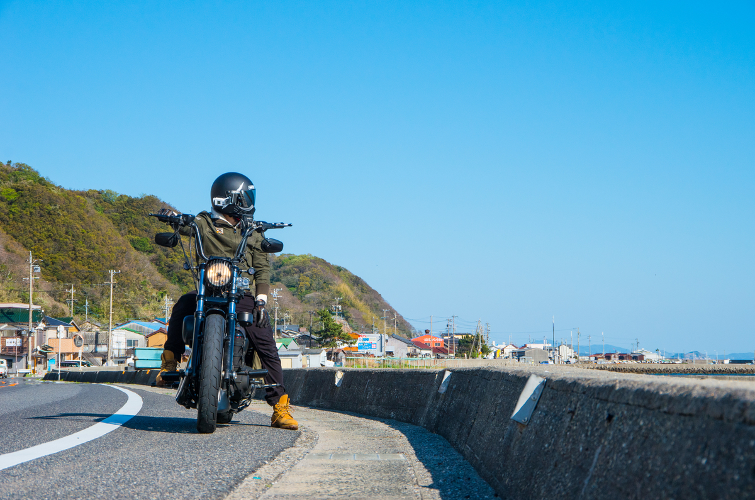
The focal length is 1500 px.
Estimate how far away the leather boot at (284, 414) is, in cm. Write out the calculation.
Endpoints: (284, 394), (285, 428)
Physical span ≈ 20.4 cm
Span in the image = sqrt((285 - 284)^2 + (428 - 394)^2) = 34 px
Depth = focal length * physical span / span in the image = 1500 * 20.4 / 34 = 900.0 cm
